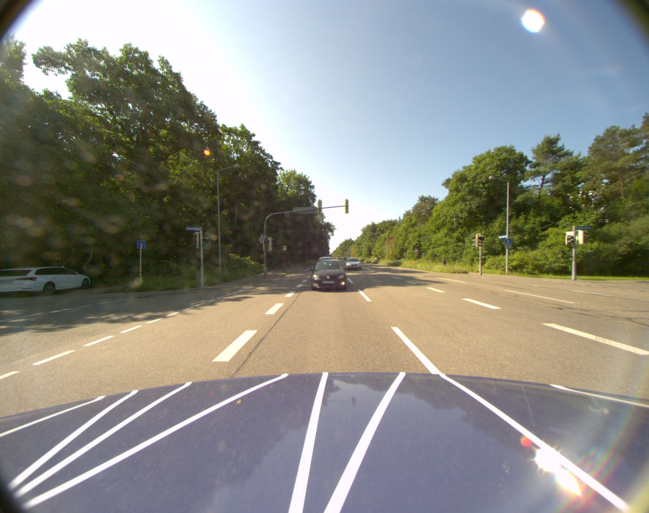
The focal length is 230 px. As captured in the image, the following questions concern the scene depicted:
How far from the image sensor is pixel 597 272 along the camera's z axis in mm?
18662

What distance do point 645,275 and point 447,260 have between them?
48.5ft

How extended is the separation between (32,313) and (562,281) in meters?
26.8

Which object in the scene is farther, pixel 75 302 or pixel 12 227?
pixel 12 227

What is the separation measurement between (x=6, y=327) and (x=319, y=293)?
363 inches

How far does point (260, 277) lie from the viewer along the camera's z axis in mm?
21293

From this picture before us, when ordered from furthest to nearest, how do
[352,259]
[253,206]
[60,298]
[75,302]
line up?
[253,206], [352,259], [60,298], [75,302]

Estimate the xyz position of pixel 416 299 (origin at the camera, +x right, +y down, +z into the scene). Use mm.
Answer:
(3366, 1507, 8489)

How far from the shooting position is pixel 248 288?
13.4 metres

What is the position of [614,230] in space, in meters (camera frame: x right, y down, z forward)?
(24.28, -2.41, 19.19)

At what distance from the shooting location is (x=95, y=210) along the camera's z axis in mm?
13867

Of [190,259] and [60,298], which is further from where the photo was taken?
[190,259]

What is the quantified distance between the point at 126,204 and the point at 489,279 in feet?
89.0

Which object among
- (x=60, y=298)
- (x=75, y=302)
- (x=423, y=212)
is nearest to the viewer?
(x=75, y=302)

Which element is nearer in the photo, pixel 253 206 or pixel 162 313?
pixel 162 313

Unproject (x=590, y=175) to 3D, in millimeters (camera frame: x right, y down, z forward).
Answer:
(35187, -11039, 30312)

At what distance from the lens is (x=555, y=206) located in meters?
24.2

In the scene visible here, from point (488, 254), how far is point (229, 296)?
25.9m

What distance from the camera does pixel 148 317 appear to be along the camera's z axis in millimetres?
6732

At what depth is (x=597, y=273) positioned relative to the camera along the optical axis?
18634mm

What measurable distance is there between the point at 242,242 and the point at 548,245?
101ft

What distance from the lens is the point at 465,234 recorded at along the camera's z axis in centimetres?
3237

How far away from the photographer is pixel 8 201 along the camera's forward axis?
36.7 feet
